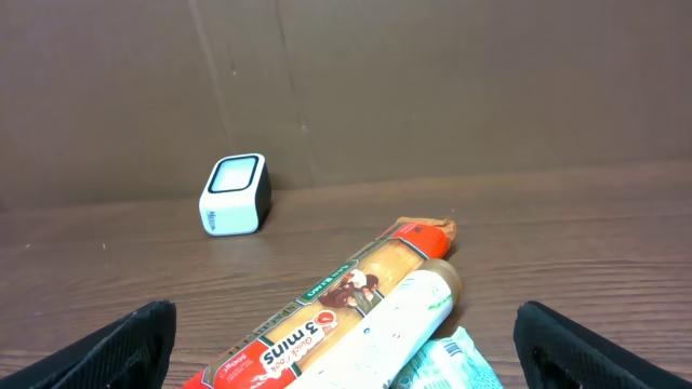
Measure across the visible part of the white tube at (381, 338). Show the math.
True span: about 4.8 cm
Opposite edges: (363, 319), (405, 363)
Span in the image = sqrt((405 - 363)^2 + (363 - 319)^2) = 61 px
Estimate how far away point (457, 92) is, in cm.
55.7
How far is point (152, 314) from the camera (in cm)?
8.6
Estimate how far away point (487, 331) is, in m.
0.307
